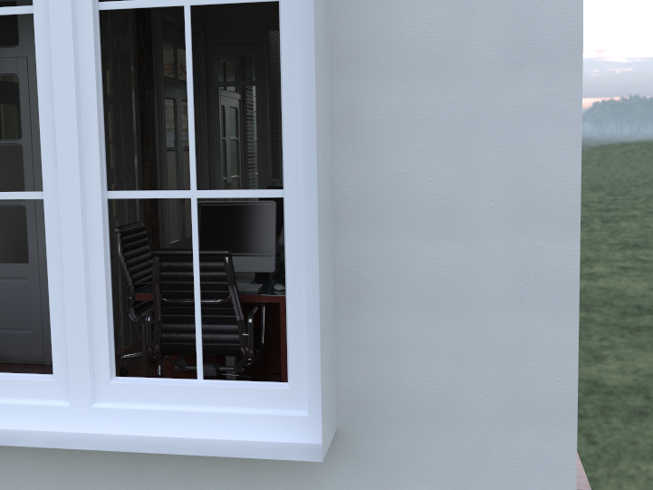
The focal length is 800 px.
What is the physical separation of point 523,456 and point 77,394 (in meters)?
1.34

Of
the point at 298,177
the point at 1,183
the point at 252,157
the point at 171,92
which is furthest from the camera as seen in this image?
the point at 252,157

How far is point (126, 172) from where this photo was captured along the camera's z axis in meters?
6.18

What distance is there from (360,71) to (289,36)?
0.23m

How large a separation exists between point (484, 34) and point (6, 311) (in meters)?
4.61

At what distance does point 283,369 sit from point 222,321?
0.44 metres

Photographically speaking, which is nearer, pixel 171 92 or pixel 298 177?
pixel 298 177

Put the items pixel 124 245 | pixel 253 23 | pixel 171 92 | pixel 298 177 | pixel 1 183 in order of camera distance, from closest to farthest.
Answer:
pixel 298 177, pixel 124 245, pixel 1 183, pixel 171 92, pixel 253 23

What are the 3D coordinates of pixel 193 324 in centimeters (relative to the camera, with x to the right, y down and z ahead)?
(-71, 42, 427)

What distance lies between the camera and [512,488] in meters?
2.38

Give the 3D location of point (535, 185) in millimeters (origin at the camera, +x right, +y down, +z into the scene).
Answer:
(588, -168, 2259)

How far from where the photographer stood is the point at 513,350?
2327mm

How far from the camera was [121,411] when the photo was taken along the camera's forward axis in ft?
7.90

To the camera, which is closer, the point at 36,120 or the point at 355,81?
the point at 355,81

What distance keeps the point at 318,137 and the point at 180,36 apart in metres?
5.62

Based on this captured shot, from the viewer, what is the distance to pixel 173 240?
23.8 ft

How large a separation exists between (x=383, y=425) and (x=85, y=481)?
997mm

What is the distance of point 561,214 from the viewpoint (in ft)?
7.41

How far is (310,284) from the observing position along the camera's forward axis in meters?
2.26

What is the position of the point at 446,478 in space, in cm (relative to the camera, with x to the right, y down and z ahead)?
(36, 70, 241)

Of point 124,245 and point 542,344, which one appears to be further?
point 124,245

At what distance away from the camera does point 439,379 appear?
2.38 meters

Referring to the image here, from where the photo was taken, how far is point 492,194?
228 cm
